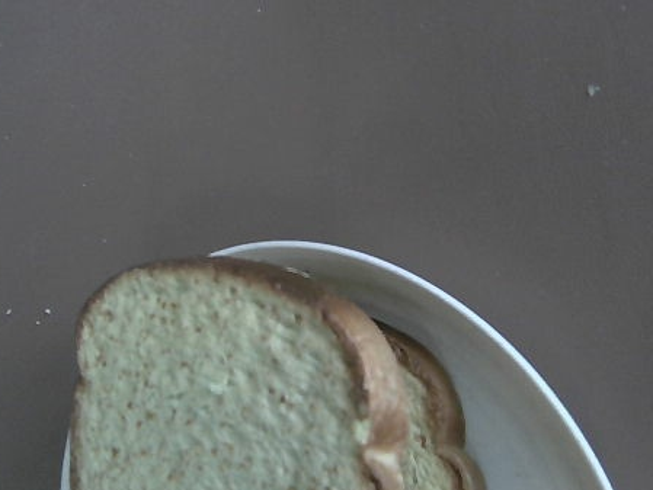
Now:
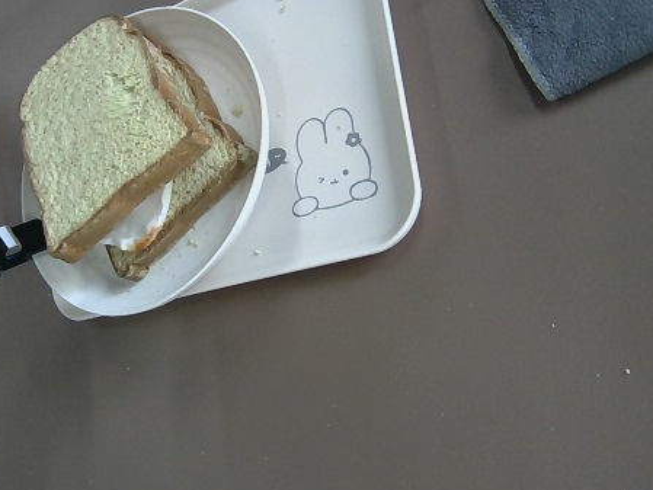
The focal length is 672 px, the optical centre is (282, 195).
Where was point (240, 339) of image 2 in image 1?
out of view
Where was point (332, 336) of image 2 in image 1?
out of view
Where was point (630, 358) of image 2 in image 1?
out of view
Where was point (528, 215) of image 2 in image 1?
out of view
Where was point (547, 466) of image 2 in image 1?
out of view
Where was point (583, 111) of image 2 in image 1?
out of view
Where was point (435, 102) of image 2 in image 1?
out of view
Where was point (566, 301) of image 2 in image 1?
out of view
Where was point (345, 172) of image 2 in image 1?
out of view
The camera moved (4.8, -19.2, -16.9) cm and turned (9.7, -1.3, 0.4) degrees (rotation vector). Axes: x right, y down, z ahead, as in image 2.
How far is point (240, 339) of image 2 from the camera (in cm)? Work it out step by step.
Same point in image 1: out of view, so can't triangulate
Depth by eye ≈ 43.5 cm
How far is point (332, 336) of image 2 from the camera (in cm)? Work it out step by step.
Same point in image 1: out of view, so can't triangulate
Depth by eye ≈ 39.9 cm
